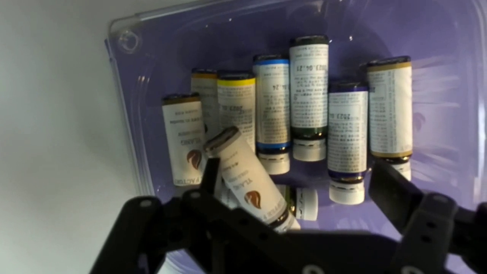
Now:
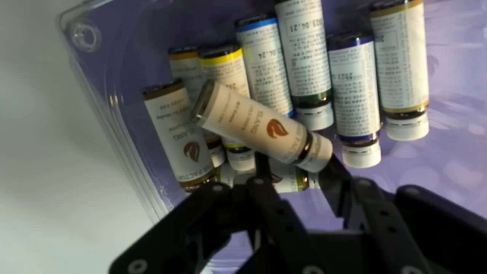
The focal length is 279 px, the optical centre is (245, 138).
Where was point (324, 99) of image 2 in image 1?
[319, 134]
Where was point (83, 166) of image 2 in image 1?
[90, 162]
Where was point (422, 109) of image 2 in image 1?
[405, 157]
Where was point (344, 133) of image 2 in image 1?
[335, 168]
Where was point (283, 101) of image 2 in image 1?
[285, 130]
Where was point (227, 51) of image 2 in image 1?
[242, 77]
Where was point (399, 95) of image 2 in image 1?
[384, 141]
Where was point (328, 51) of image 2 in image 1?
[329, 93]
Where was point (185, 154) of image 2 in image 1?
[187, 159]
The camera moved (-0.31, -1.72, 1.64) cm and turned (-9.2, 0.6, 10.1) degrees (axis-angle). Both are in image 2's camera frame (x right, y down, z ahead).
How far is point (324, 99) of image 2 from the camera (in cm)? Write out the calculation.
Same point in image 1: (319, 134)
Lens distortion: small
Corrected for the turn = (319, 134) rotated by (9.2, -0.6, -10.1) degrees = (311, 76)
Parallax in y = 76 − 99 = -23 px
Pixels from centre = 76 − 138 = -62 px
Depth = (focal length × move down − pixels from centre × move ahead) ÷ parallax = (279 × (-1.72) − (-62) × 1.64) ÷ (-23) = (-479.88 − (-101.68)) ÷ (-23) = -378.2 ÷ (-23) = 16.4 cm
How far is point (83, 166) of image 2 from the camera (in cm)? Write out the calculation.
Same point in image 1: (90, 162)
Lens distortion: small
Corrected for the turn = (90, 162) rotated by (9.2, -0.6, -10.1) degrees = (90, 144)
Parallax in y = 144 − 166 = -22 px
Pixels from centre = 144 − 138 = 6 px
Depth = (focal length × move down − pixels from centre × move ahead) ÷ parallax = (279 × (-1.72) − 6 × 1.64) ÷ (-22) = (-479.88 − 9.84) ÷ (-22) = -489.72 ÷ (-22) = 22.3 cm
